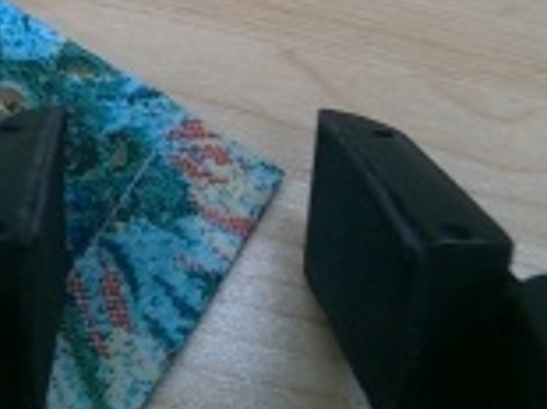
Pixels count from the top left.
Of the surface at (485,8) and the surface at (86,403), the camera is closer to the surface at (86,403).
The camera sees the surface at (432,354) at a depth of 0.075 m.
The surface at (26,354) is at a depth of 0.069 m.
